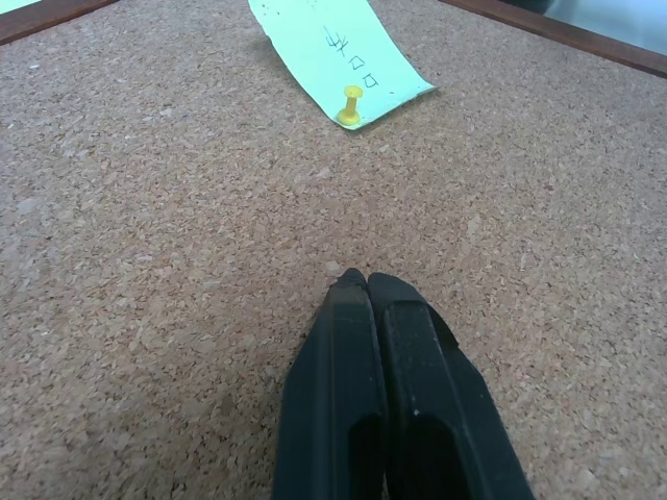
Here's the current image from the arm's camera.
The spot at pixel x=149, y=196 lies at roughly 119 millimetres from the camera.
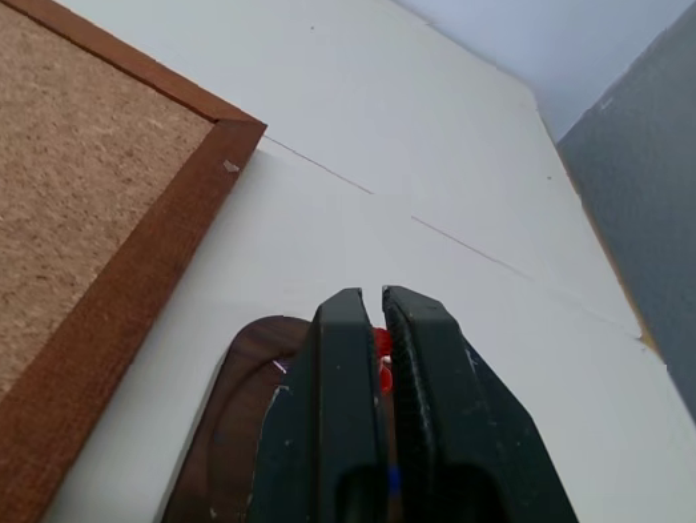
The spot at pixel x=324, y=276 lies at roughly 199 millimetres from the camera.
